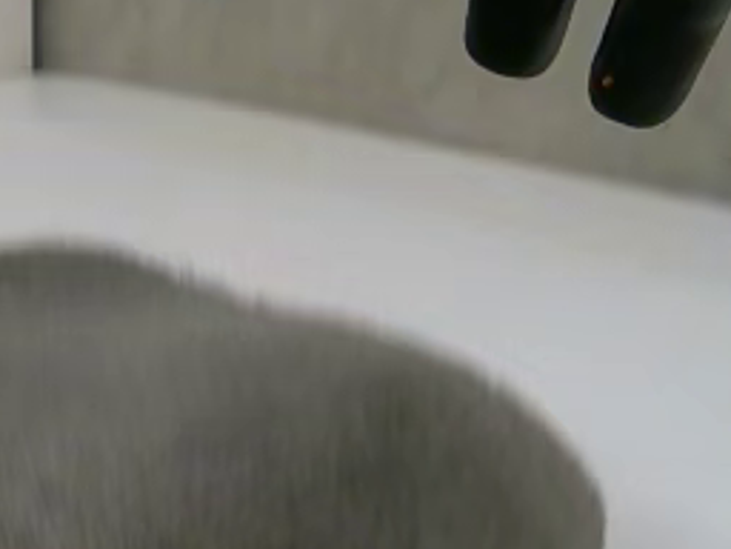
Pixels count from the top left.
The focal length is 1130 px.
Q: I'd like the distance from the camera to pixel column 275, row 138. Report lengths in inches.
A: roughly 30.0 inches
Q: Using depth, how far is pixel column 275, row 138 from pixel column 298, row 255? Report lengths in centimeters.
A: roughly 23.2 centimeters
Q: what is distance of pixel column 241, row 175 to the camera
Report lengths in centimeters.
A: roughly 67.1 centimeters
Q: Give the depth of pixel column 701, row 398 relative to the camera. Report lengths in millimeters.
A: roughly 435 millimeters
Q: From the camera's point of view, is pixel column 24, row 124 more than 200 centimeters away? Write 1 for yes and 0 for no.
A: 0
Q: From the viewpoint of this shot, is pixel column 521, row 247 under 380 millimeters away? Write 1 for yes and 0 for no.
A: 0
